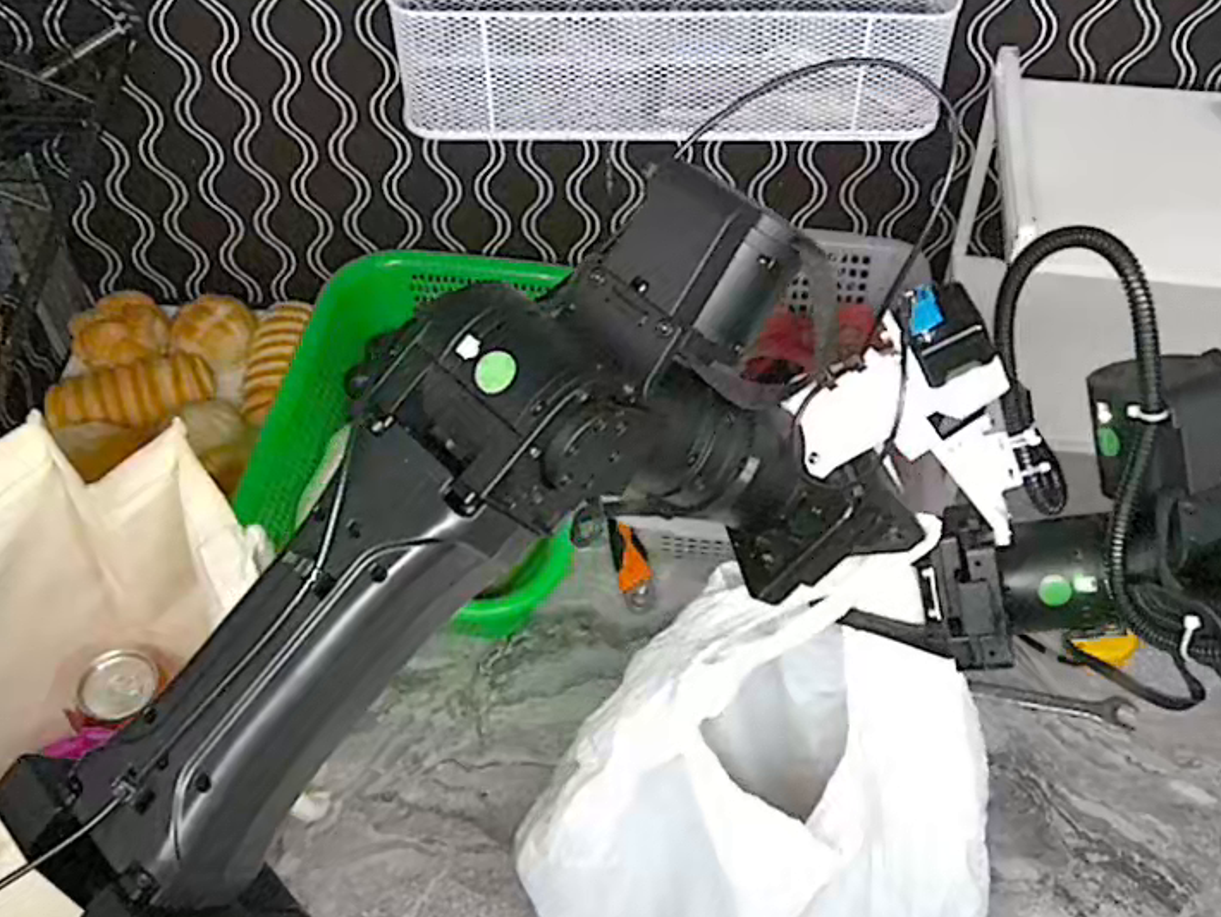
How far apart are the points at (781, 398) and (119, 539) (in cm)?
44.2
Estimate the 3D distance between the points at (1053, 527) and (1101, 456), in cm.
4.6
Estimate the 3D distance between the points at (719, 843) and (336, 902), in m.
0.34
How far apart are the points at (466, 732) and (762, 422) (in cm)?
51.7
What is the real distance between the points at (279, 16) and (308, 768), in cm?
73.7
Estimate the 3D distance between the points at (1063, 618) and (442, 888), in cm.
48.8
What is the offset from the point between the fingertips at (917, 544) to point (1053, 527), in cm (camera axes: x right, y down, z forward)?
7.1, -0.8, 1.6
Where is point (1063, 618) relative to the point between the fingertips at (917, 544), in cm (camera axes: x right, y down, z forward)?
7.4, 3.7, 1.0
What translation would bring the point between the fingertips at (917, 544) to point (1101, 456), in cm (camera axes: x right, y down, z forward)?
8.5, -4.2, -1.1
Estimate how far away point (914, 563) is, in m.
0.64
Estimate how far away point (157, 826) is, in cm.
43.5
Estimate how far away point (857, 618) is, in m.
0.68
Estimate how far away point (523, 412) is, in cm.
42.9
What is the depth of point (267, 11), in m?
1.02
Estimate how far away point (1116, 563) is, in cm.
59.6
